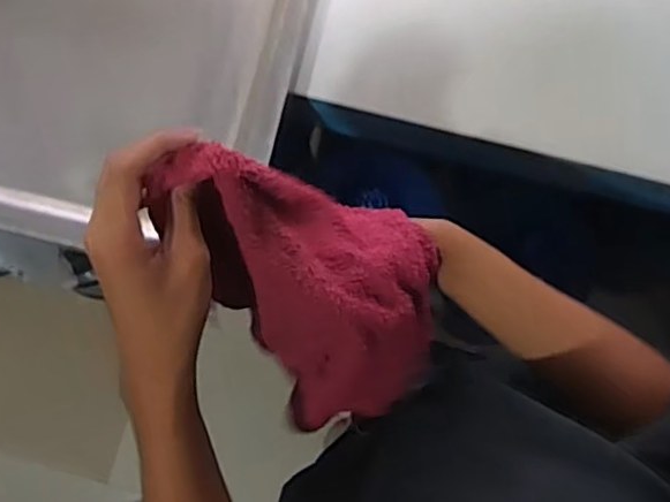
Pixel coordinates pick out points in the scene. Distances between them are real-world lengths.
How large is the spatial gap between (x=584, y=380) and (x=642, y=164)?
43.4 cm

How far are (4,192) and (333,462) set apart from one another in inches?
15.24

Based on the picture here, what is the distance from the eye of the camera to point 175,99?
680 millimetres

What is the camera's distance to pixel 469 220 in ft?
3.726

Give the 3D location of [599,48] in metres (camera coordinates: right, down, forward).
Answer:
(0.307, -0.235, 0.805)

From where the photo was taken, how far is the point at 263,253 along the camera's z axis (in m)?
0.426

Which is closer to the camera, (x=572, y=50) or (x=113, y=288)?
(x=113, y=288)

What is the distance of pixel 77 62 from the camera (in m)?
0.713

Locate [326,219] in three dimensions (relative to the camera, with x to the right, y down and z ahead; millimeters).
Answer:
(-6, -23, 494)

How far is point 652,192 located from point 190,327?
0.526 meters

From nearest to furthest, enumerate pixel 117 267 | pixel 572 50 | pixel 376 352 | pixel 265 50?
pixel 117 267, pixel 376 352, pixel 265 50, pixel 572 50

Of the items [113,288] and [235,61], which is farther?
[235,61]

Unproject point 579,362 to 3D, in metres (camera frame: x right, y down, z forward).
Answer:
(0.177, 0.080, 0.500)

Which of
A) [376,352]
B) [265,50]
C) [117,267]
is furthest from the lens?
[265,50]

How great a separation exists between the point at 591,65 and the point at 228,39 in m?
0.427

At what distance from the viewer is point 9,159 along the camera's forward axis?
683mm

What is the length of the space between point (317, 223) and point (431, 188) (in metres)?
0.687

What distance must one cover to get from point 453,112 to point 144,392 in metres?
0.448

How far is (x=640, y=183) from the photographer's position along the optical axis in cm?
70.6

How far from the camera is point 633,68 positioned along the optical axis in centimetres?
79.7

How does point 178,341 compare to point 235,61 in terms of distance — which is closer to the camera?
point 178,341

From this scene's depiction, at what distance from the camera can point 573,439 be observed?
1.201ft

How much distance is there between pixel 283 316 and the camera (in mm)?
453
